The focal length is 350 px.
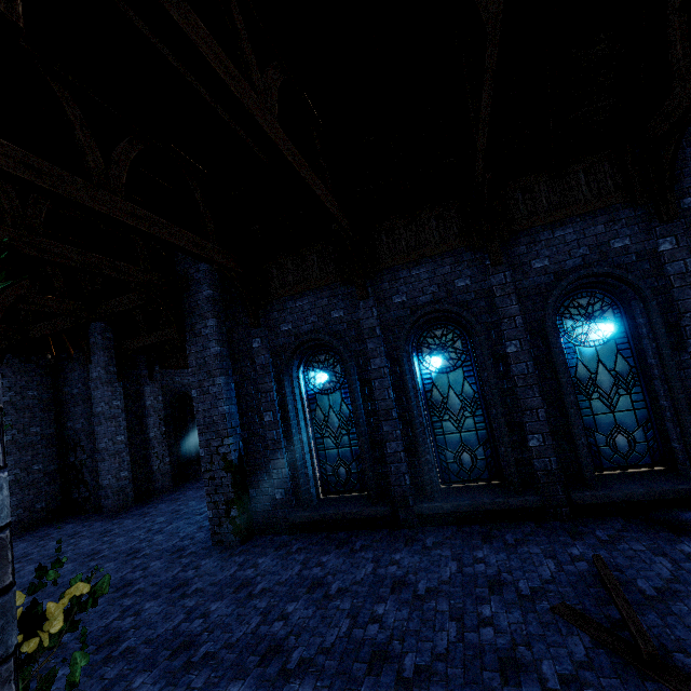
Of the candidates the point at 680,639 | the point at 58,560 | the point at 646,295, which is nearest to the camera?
the point at 58,560

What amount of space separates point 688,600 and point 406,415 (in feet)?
15.9

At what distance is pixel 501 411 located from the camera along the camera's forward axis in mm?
7031

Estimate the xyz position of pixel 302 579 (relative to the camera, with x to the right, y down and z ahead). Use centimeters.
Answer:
(-79, 432, 639)

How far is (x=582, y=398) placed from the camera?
718cm

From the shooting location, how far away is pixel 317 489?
8.75 meters

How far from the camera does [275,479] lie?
8.73 metres

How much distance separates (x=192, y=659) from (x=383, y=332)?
6513 mm

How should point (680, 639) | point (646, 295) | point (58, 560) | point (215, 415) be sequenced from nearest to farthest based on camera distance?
point (58, 560), point (680, 639), point (646, 295), point (215, 415)

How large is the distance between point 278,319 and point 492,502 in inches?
253

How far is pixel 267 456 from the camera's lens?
29.2ft

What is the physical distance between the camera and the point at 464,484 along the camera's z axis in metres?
7.79

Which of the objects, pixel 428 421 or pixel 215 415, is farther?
pixel 215 415

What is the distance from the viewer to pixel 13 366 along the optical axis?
14.4m

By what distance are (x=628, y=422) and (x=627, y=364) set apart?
1.17 m

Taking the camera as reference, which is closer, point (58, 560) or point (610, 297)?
point (58, 560)

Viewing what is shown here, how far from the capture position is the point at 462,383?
7922mm

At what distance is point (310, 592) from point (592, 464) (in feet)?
18.9

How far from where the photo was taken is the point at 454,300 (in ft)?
25.3

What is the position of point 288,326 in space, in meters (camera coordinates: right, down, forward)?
(-1.47, -0.49, 8.94)

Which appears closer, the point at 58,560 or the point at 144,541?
the point at 58,560

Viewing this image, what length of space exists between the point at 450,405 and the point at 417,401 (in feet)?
2.79

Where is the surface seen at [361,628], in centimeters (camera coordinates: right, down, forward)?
(22, 395, 482)
